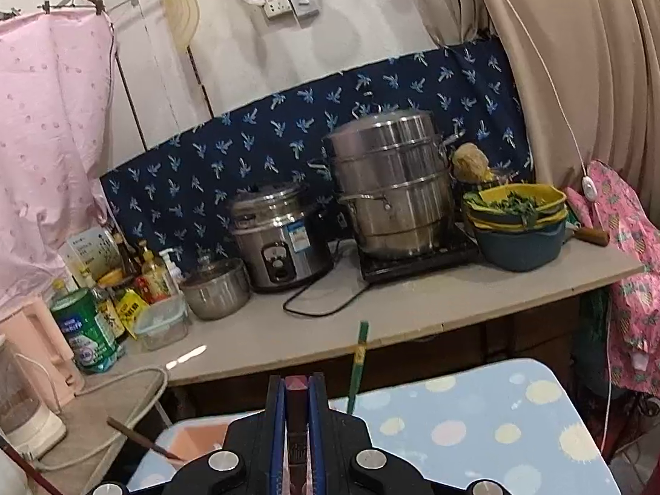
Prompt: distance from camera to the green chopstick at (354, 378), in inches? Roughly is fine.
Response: The green chopstick at (354, 378) sits about 13 inches away.

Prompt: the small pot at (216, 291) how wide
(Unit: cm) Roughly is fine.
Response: About 18 centimetres, judging by the image.

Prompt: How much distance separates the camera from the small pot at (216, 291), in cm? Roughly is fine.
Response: I'd say 96 centimetres.

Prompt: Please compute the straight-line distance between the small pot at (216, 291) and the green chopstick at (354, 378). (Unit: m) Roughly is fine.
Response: ~0.67 metres

